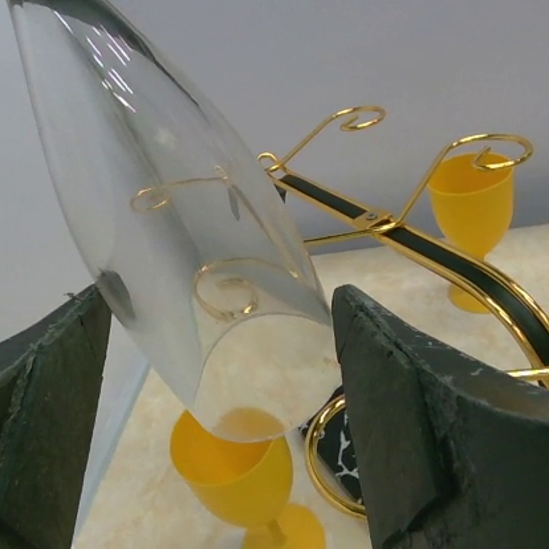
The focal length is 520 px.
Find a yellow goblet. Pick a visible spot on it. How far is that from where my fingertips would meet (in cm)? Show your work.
Where the fingertips would meet: at (222, 298), depth ≈ 14.9 cm
Yellow goblet: at (240, 482), depth ≈ 34.1 cm
Forward = object depth − fingertip depth = 34.1 − 14.9 = 19.2 cm
Right of the fingertips ≈ 1.3 cm
Down from the fingertips ≈ 14.7 cm
Straight-line distance = √(forward² + right² + down²) = √(19.2² + 1.3² + 14.7²) = 24.2 cm
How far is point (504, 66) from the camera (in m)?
0.634
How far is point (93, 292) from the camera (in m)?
0.138
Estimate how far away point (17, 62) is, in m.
0.601
